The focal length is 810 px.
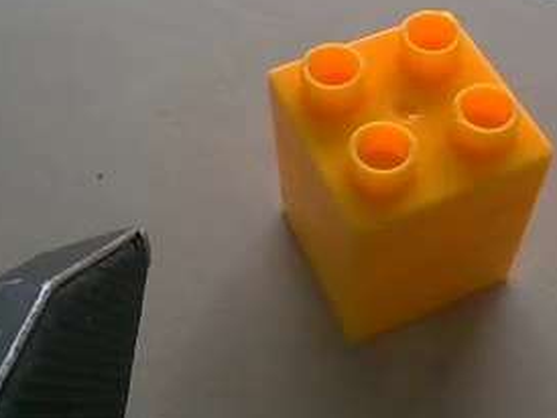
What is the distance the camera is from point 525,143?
0.118 m

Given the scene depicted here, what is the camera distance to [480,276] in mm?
143

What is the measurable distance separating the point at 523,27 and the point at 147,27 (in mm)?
91

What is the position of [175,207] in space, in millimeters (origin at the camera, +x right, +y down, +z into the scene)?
(-20, 0, 161)

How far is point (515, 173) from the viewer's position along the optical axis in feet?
0.387

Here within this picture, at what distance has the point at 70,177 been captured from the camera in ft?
0.549

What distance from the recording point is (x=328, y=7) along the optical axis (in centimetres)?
19.7

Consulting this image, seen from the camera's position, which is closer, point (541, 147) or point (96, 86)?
point (541, 147)

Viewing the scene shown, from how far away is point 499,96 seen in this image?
11.7cm

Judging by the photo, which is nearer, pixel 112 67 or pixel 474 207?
pixel 474 207

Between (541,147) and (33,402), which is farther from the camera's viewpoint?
(541,147)

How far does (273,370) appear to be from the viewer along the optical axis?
0.462 feet

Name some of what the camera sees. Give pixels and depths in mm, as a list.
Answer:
- upright yellow cube (403,171): 112 mm

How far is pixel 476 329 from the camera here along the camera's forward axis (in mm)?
144

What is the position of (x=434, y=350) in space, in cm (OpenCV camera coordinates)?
(2.8, 2.5, 14.2)

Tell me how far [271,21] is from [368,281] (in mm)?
91

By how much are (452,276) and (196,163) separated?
5.9 cm

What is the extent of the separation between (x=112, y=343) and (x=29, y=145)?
9.4 cm
